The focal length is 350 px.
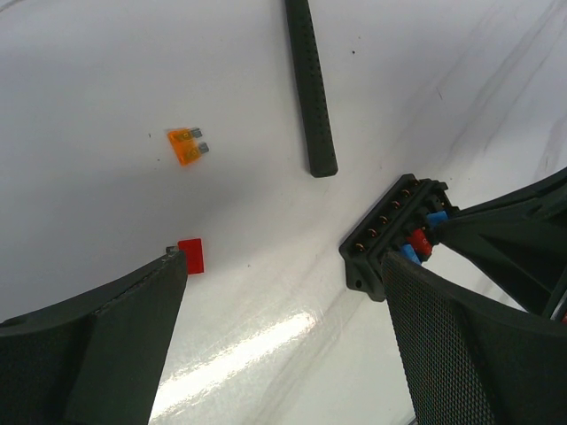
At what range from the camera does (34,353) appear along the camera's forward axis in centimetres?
6.2

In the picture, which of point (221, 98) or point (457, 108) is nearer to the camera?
point (221, 98)

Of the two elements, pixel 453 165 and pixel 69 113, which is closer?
pixel 69 113

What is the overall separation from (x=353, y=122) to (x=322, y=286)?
0.122m

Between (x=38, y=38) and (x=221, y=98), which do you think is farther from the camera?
(x=221, y=98)

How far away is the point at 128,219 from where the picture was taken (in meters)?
0.175

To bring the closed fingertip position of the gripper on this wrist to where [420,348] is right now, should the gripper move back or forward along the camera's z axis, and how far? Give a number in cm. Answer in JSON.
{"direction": "back", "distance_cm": 4.1}

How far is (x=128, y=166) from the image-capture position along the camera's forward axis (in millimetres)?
177

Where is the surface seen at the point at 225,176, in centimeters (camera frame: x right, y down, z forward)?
(-3.4, -2.2, 20.3)

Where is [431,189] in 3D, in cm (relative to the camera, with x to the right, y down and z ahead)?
(11.0, -1.8, 25.7)

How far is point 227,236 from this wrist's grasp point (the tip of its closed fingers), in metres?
0.058

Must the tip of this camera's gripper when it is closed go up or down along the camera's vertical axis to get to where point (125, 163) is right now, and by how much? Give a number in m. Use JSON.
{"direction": "up", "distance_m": 0.044}

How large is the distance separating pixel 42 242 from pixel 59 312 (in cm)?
9.4

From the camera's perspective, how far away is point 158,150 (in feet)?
0.605

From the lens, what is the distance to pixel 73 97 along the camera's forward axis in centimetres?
16.6

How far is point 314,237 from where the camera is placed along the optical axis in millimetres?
232

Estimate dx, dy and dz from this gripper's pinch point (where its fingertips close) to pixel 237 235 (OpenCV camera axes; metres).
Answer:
(-0.021, -0.006, 0.055)

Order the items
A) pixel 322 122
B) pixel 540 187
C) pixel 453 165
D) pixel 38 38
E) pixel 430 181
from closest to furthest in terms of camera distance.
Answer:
pixel 38 38, pixel 540 187, pixel 322 122, pixel 430 181, pixel 453 165

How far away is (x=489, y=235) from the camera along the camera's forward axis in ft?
0.657

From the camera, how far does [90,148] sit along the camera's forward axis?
168mm

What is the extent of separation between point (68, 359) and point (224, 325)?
0.427 feet

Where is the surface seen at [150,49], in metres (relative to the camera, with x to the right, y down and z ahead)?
(-0.072, -0.089, 0.185)

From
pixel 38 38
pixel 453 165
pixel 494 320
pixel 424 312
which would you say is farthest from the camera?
pixel 453 165

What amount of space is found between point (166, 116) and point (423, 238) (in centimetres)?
17.9

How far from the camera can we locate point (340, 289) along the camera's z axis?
0.241 metres

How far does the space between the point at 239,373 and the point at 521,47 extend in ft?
1.525
